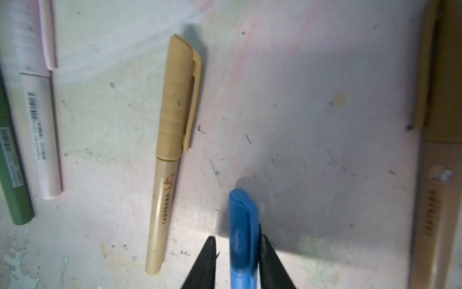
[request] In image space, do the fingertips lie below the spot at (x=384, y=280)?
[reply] no
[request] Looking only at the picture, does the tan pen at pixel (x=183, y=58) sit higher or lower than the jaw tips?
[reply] higher
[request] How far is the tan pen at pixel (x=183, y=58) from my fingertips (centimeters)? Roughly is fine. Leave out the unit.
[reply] 10
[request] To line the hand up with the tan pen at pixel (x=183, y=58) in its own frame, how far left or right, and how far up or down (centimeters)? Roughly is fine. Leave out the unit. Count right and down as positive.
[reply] (-2, -9)
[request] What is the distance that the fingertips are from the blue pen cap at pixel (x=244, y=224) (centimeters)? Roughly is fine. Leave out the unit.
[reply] 2
